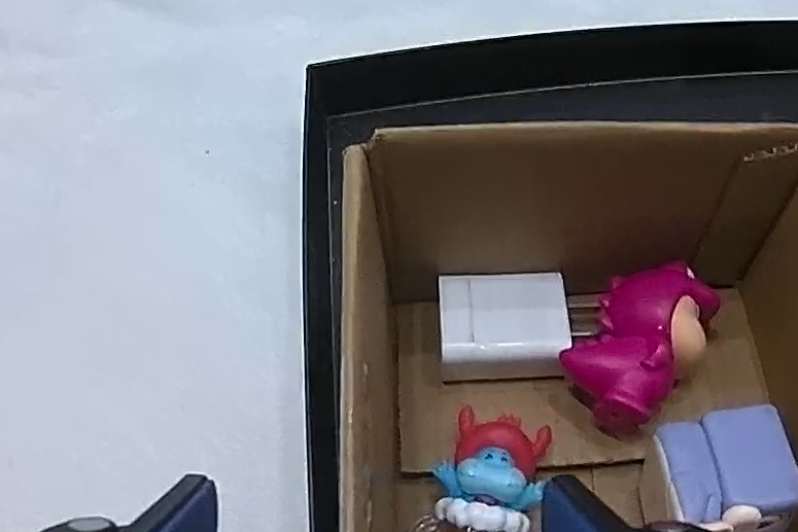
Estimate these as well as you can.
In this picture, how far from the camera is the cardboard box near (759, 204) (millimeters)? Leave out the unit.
240

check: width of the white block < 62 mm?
Yes

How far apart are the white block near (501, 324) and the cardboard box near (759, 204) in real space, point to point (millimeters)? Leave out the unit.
101

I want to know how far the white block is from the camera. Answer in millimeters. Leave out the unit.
267

